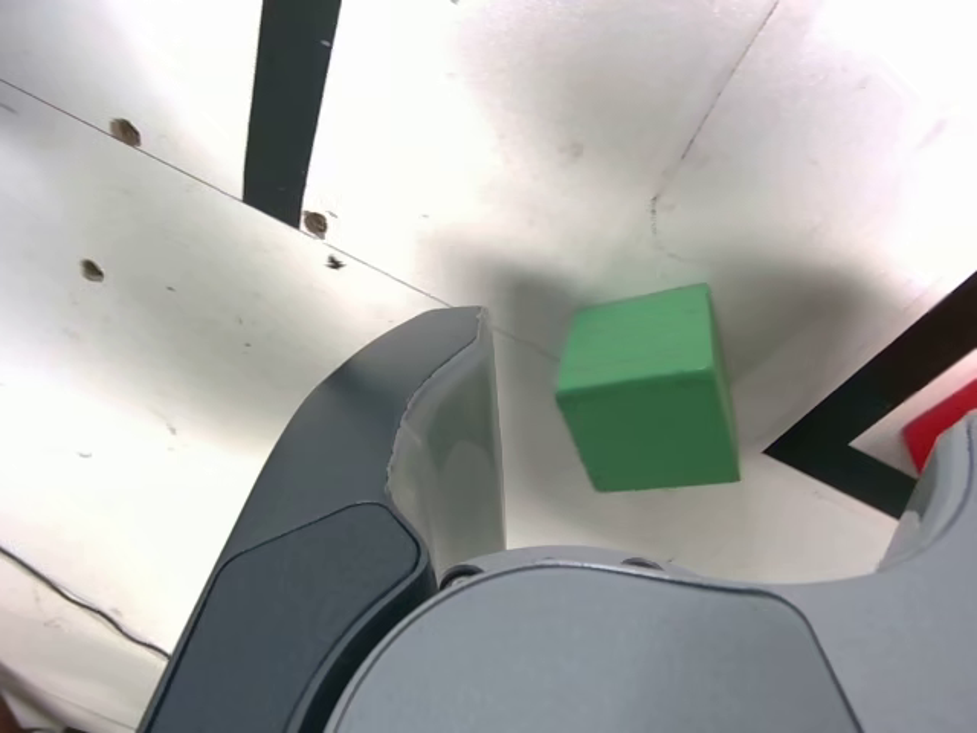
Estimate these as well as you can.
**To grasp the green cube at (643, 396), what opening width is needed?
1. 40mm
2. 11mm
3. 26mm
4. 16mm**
1.

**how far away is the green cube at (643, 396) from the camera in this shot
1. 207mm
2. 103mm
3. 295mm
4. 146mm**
4.

